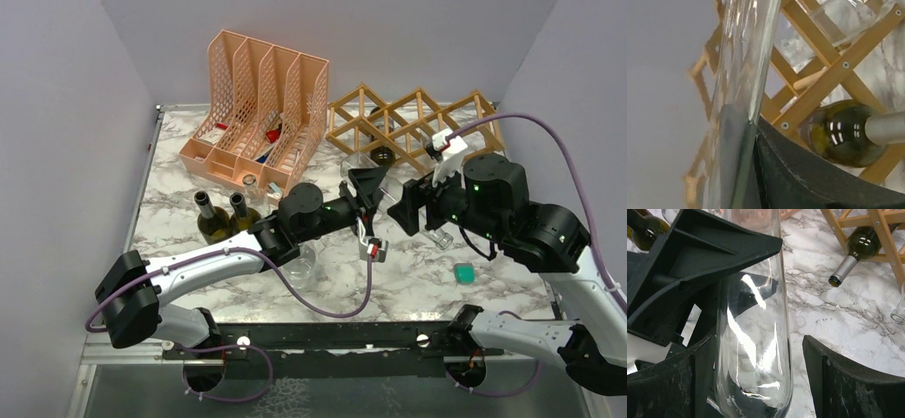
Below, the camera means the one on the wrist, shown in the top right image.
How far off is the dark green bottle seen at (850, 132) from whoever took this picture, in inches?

16.9 in, roughly.

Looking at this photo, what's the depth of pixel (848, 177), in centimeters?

9.0 cm.

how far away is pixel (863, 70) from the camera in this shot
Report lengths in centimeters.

Somewhere near 57.8 cm.

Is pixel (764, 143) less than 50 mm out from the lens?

no

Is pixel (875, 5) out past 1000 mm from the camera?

no

